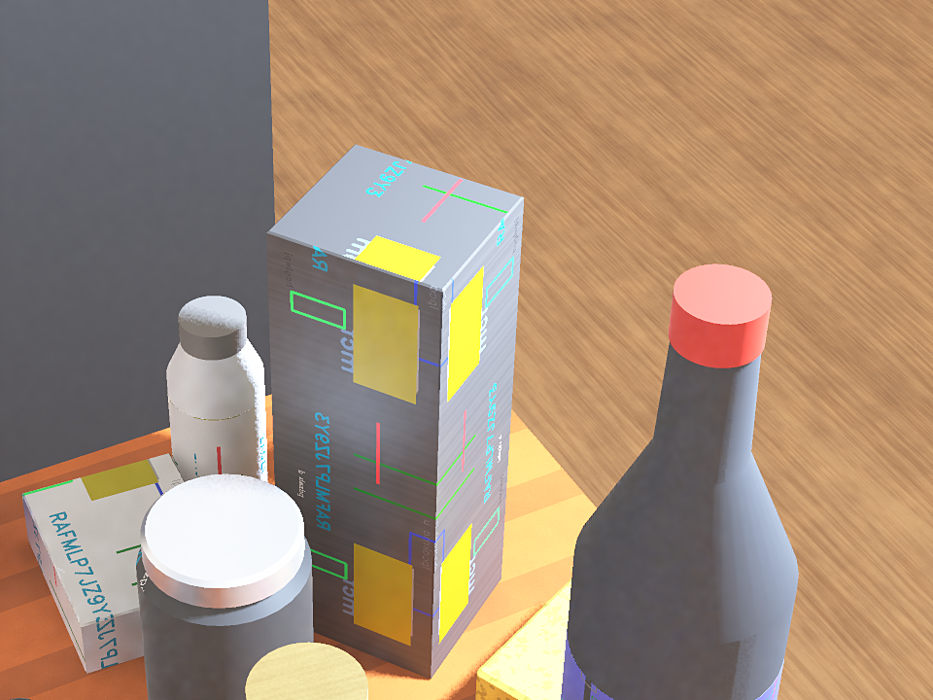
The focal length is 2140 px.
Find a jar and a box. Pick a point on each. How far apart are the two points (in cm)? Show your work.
Jar: at (220, 585), depth ≈ 82.2 cm
Box: at (396, 397), depth ≈ 83.6 cm
Offset in the image plane ≈ 9.8 cm
Depth offset = 83.6 - 82.2 = 1.4 cm
Total distance = √(offset in the image plane² + depth offset²) = √(9.8² + 1.4²) = 9.9 cm
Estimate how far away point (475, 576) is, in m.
0.939
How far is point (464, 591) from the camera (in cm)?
93.0
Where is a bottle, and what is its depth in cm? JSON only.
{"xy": [217, 394], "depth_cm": 95.5}
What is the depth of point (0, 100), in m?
1.180
